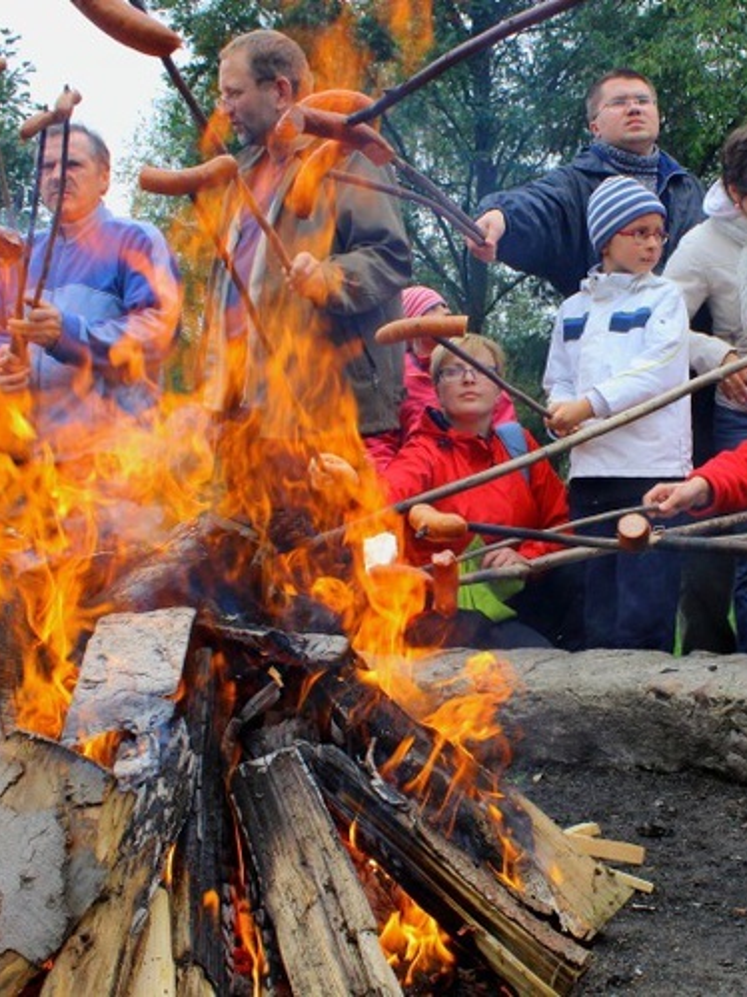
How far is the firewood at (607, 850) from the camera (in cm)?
320.3
